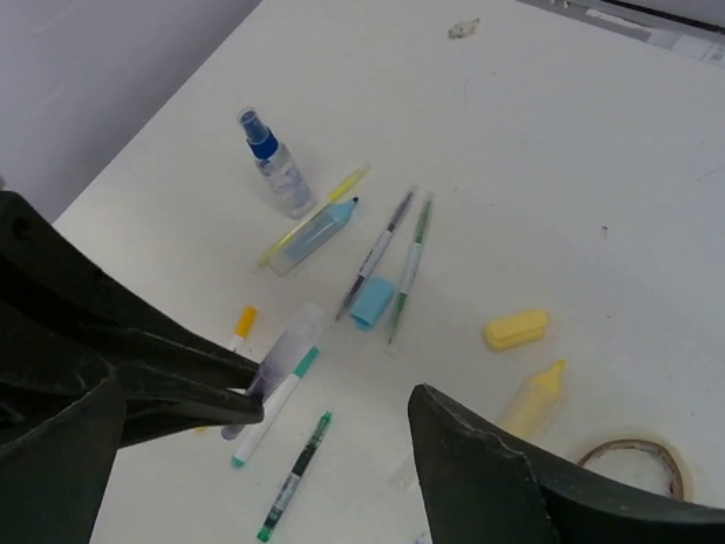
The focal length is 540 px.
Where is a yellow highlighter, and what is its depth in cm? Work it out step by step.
Location: (538, 397)
Endpoints: (523, 388), (553, 409)
Apparent size = √((553 - 523)² + (409 - 388)²) = 37 px
Real size ≈ 2.5 cm
Depth = focal length × real size / apparent size = 540 × 2.5 / 37 = 36.5 cm
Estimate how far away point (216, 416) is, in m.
0.216
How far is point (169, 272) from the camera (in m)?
0.569
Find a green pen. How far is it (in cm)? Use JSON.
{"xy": [413, 260], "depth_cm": 46.4}
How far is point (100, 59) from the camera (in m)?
0.635
